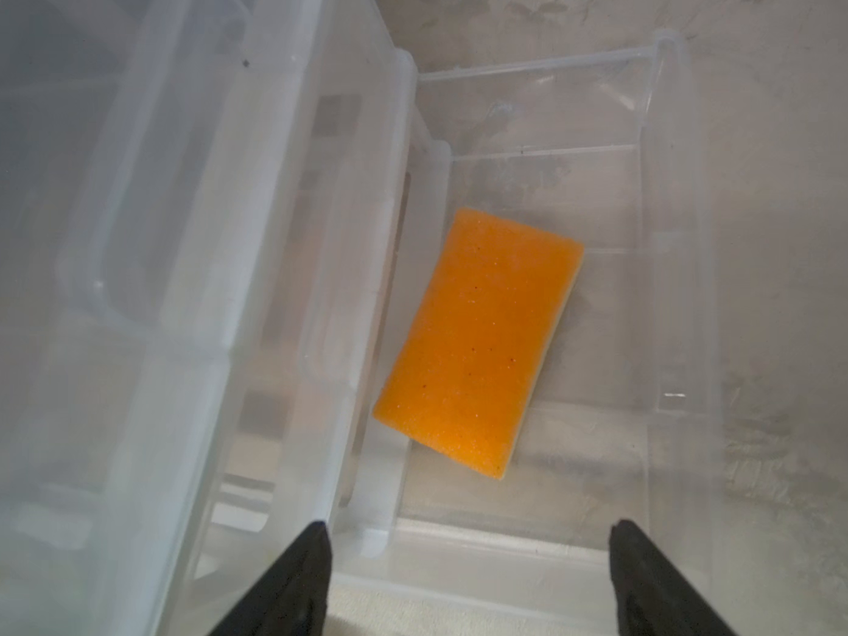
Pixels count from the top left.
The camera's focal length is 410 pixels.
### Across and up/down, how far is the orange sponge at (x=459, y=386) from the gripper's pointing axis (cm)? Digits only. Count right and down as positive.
-0.7, 3.2

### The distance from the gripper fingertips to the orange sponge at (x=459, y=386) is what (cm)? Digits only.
11.1

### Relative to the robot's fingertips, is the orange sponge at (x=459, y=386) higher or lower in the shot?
higher

